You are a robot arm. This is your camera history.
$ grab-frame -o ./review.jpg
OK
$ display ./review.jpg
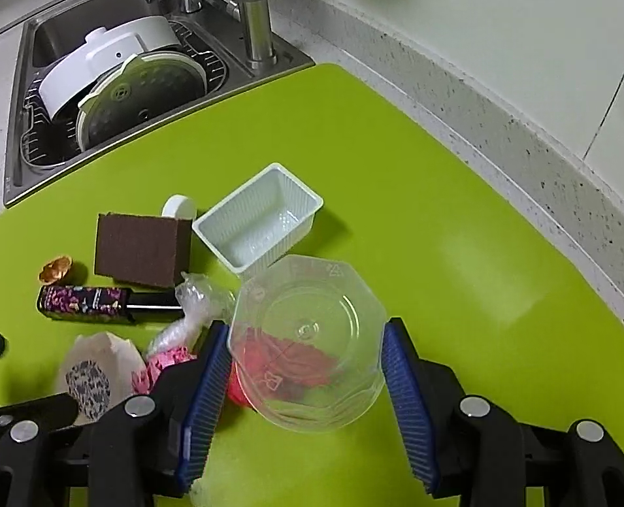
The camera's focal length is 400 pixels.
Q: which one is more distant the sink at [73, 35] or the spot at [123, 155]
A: sink at [73, 35]
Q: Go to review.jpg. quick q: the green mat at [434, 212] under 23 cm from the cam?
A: Nope.
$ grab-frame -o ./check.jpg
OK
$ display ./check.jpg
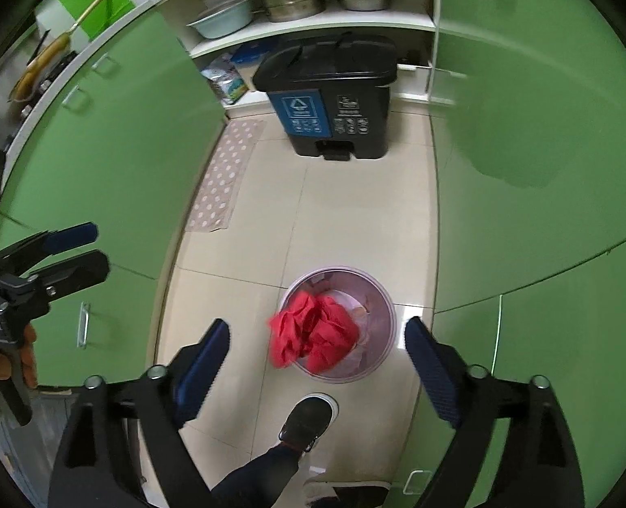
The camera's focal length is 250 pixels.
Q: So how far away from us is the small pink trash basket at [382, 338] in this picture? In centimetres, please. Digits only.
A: 44.7
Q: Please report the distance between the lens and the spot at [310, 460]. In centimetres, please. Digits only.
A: 58.0
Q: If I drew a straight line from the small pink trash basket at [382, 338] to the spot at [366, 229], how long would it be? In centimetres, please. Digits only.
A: 39.9
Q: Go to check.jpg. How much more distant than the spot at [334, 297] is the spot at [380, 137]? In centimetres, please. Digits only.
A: 11.6
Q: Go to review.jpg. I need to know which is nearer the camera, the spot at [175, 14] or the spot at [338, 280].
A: spot at [338, 280]
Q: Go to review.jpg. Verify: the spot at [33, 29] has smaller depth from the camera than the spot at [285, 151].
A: Nope.
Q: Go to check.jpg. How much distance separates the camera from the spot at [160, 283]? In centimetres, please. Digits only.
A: 82.1
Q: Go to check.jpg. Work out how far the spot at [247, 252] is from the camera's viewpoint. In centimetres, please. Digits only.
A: 83.2
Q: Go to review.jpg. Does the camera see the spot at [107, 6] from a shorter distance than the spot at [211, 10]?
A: Nope.
